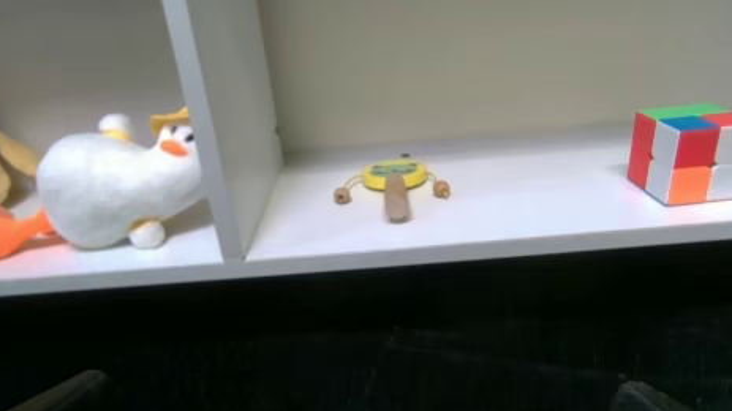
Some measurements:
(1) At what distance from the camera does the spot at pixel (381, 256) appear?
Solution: 31.0 cm.
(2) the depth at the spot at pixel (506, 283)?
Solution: I'd say 39.5 cm.
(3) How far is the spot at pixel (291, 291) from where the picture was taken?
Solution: The depth is 42.2 cm.
